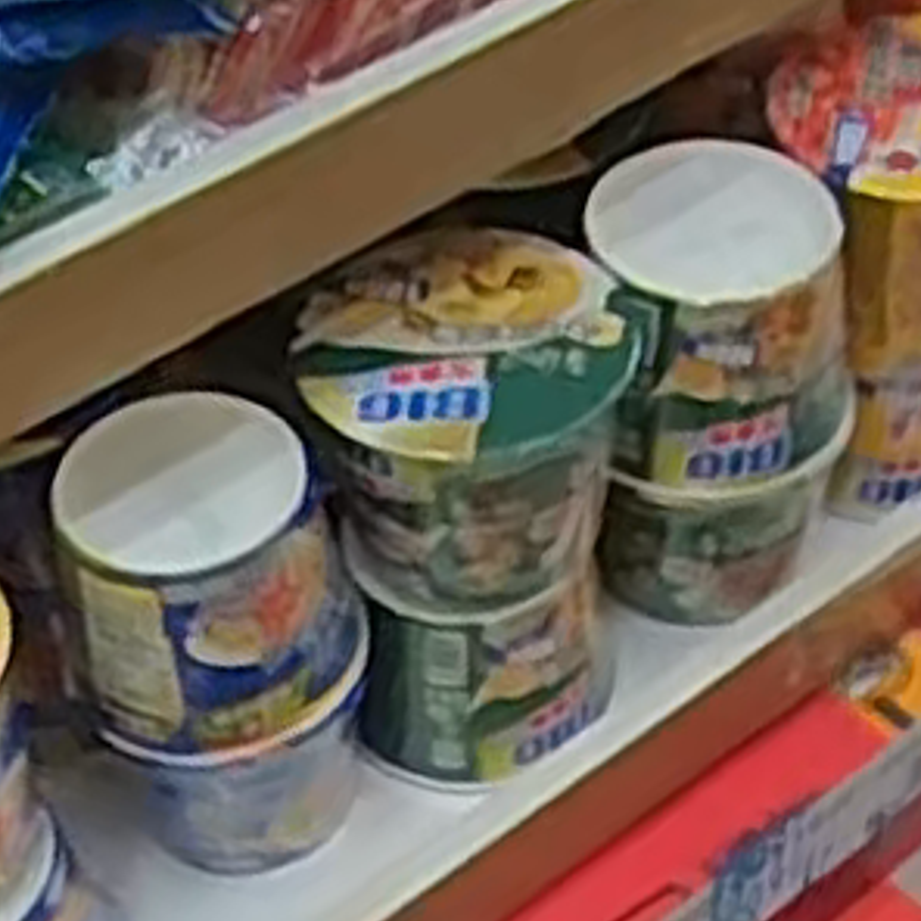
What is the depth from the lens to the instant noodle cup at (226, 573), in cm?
83.1
